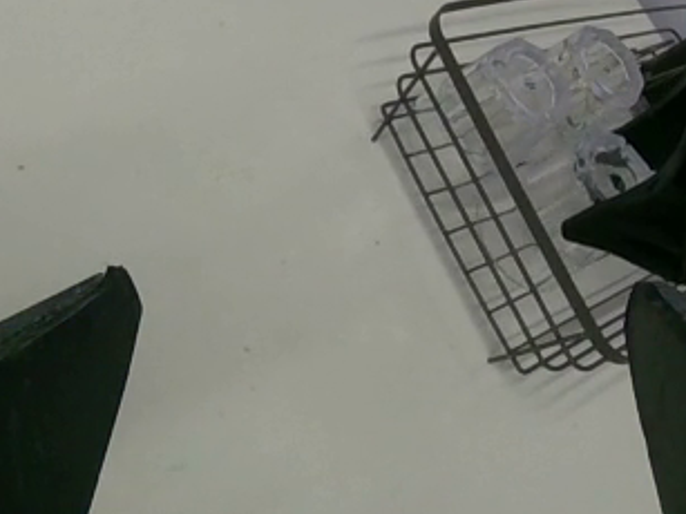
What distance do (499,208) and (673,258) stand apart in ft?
0.635

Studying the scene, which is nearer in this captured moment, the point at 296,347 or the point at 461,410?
the point at 296,347

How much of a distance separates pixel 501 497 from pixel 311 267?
18.8 centimetres

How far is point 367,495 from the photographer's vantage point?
512mm

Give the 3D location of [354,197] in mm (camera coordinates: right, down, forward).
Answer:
(8, -41, 594)

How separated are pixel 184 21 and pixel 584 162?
0.915 feet

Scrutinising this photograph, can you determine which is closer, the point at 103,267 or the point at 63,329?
the point at 63,329

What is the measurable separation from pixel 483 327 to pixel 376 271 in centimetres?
8.8

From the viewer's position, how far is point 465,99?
1.769ft

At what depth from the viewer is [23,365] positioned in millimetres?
114

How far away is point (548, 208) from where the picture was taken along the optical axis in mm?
607

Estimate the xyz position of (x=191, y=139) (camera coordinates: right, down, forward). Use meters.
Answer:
(-0.093, -0.073, 0.548)

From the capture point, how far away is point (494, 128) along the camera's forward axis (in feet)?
1.860

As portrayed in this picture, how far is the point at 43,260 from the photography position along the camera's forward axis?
475mm

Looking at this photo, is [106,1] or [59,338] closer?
[59,338]

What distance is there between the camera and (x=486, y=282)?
62.2 cm

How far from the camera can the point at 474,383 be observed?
1.913ft

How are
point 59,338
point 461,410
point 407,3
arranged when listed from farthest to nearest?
point 407,3 > point 461,410 > point 59,338

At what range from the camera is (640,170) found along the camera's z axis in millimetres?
539

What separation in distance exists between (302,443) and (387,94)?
10.79 inches

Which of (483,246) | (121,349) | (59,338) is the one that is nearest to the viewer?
(59,338)

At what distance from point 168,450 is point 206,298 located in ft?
0.291

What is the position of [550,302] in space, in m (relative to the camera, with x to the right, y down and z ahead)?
(0.155, 0.034, 0.647)
